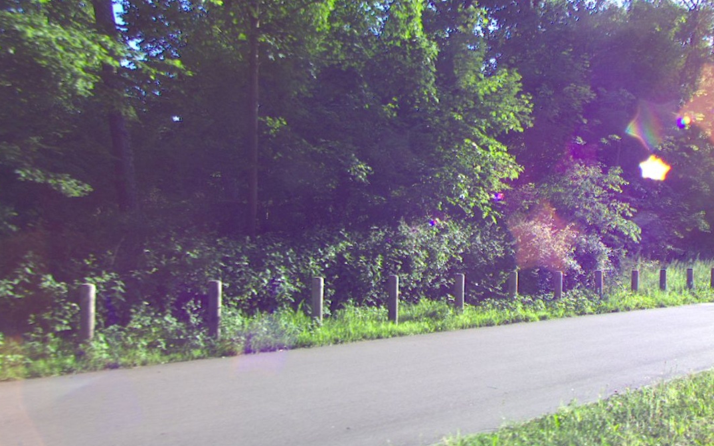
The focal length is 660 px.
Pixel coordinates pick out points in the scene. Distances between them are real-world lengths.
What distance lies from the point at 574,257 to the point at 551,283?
1.35 m

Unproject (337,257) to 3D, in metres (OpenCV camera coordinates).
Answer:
(-0.33, 0.57, 11.51)

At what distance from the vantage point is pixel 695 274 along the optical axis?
18.1m

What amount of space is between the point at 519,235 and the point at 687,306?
4403mm

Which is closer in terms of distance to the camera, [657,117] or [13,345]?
[13,345]

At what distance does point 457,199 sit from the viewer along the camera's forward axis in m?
14.3

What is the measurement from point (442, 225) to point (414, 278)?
227 centimetres

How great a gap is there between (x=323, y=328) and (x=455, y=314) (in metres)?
2.88

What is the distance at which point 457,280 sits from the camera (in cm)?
1181

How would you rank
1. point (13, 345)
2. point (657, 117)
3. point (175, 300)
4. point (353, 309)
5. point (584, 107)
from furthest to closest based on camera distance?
point (657, 117) → point (584, 107) → point (353, 309) → point (175, 300) → point (13, 345)

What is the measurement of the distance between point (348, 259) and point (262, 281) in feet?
5.56

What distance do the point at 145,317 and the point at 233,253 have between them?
3.13m

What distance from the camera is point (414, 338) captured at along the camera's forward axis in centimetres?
970

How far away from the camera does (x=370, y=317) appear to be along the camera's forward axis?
10.2 metres

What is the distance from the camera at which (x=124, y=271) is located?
931 centimetres

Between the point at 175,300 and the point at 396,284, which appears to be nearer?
the point at 175,300

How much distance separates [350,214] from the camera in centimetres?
1715

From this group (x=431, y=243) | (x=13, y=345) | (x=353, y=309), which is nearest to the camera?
(x=13, y=345)

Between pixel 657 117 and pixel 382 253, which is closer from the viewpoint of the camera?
pixel 382 253

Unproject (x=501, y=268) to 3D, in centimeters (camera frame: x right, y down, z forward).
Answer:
(304, 92, 1386)

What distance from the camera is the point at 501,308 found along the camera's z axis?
12324 mm

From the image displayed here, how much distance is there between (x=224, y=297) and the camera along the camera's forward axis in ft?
33.1

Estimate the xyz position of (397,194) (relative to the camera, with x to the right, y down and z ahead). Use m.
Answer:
(0.86, -0.58, 13.85)
